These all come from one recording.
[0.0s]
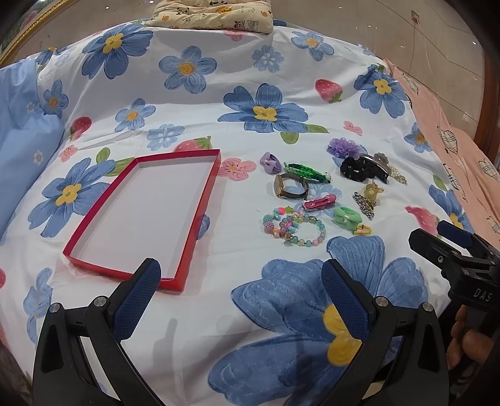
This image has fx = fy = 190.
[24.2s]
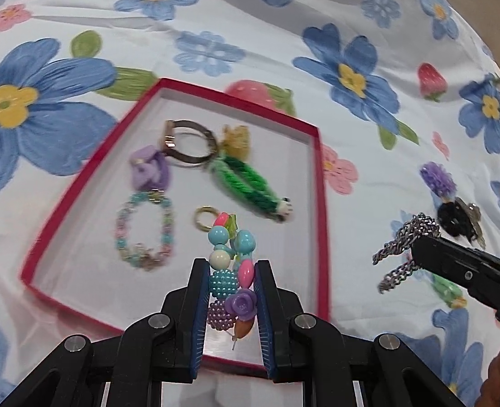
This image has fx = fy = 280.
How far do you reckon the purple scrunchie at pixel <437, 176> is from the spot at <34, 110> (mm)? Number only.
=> 625
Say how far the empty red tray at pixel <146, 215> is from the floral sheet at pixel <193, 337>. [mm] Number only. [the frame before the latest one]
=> 206
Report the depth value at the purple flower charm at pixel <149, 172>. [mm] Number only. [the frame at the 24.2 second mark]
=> 239
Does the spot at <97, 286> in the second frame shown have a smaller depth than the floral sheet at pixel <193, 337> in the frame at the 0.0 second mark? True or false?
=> false
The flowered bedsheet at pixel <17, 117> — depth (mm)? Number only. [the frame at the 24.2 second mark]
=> 209
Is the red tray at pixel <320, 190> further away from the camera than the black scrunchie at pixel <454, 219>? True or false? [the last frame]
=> false
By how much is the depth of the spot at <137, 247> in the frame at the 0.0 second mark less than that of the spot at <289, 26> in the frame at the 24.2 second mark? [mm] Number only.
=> 230
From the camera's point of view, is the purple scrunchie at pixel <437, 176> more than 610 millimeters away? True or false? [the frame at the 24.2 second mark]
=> false
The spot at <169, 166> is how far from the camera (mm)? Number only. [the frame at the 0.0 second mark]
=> 394
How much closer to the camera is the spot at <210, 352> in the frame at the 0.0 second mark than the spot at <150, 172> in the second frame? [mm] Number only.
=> 103
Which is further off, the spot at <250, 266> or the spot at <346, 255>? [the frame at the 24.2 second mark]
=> spot at <346, 255>
